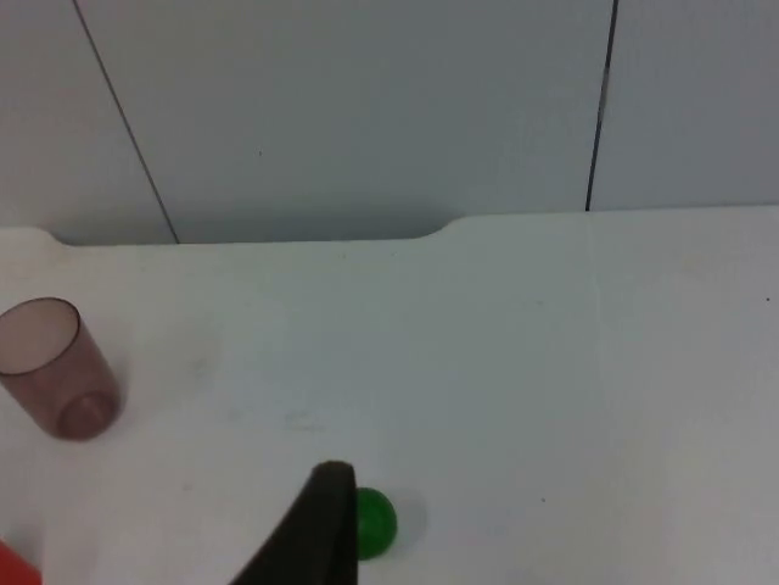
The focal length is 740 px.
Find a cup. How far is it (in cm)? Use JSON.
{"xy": [56, 369], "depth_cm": 50.9}
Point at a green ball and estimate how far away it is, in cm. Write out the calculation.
Pixel: (374, 523)
Edges: (377, 490), (377, 556)
Span in pixels = 556 - 490 = 66 px
Actual span ≈ 4.0 cm
Depth = focal length × actual span / span in pixels = 740 × 4.0 / 66 = 44.8 cm
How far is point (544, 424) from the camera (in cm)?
54.5
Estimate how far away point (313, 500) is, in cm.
10.0
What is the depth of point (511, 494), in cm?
51.0
